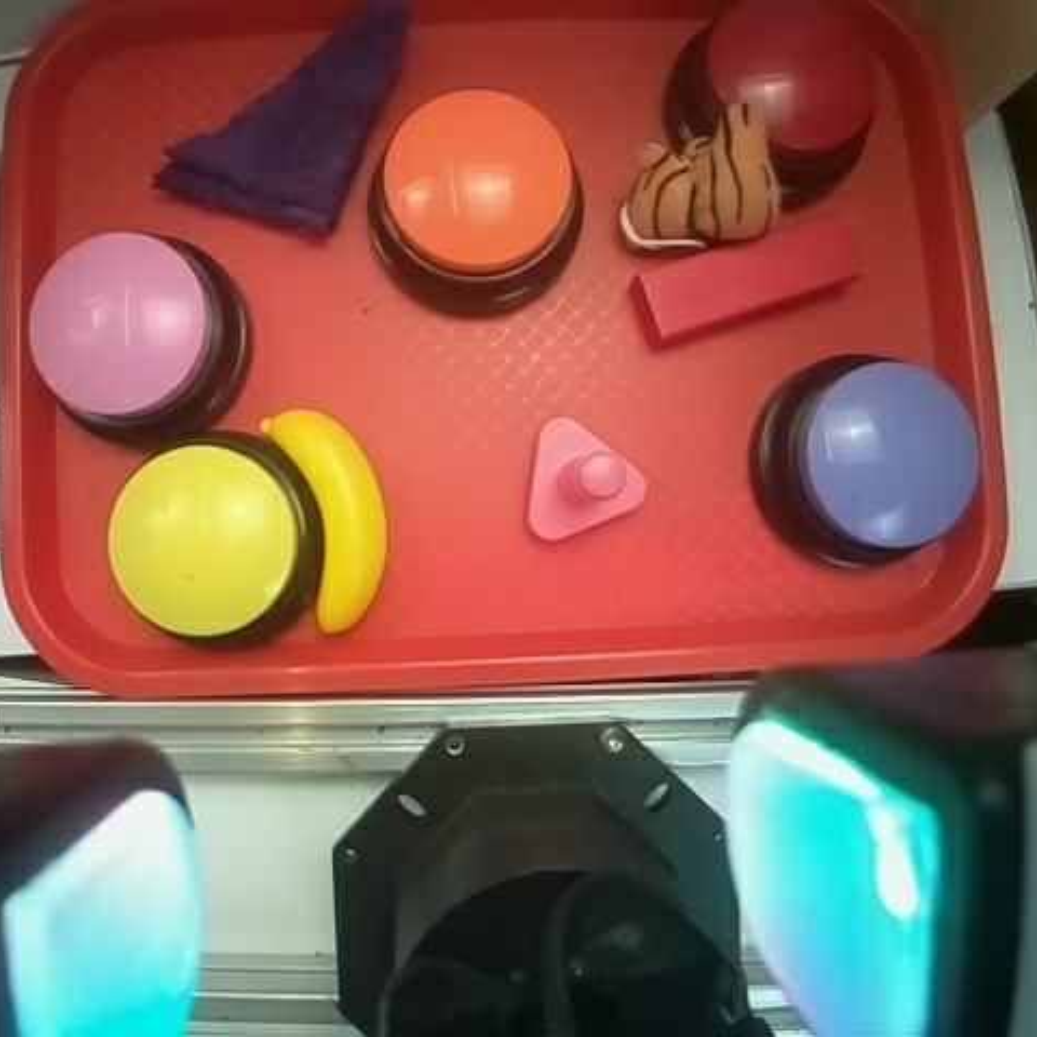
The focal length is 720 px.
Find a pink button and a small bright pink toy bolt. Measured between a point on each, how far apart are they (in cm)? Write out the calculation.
Pink button: at (128, 327), depth ≈ 26.0 cm
Small bright pink toy bolt: at (582, 478), depth ≈ 24.0 cm
Difference across the image ≈ 17.5 cm
Depth difference = 26.0 - 24.0 = 2.0 cm
Straight-line distance = √(difference across the image² + depth difference²) = √(17.5² + 2.0²) = 17.6 cm
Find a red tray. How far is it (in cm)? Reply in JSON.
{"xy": [463, 379], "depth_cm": 29.4}
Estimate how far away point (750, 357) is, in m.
0.29
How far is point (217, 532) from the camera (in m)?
0.26
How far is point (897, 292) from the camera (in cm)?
29.7
